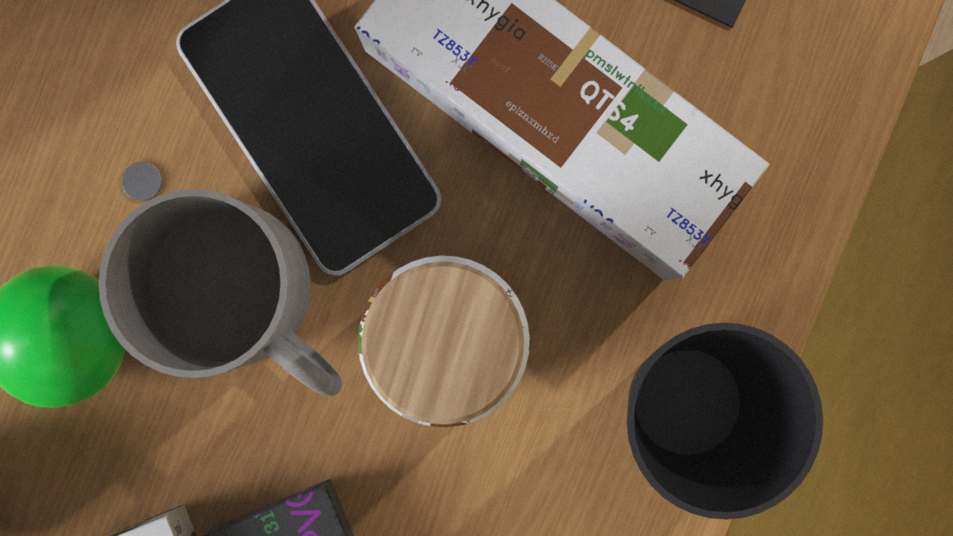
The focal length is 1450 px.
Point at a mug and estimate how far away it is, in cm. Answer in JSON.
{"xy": [209, 289], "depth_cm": 71.1}
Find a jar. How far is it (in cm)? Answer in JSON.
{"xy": [444, 341], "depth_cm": 57.0}
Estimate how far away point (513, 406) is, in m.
0.714
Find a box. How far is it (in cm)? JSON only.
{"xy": [572, 118], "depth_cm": 65.0}
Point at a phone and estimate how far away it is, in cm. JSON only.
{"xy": [310, 126], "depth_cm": 70.9}
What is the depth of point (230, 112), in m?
0.709
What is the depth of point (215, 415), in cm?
71.4
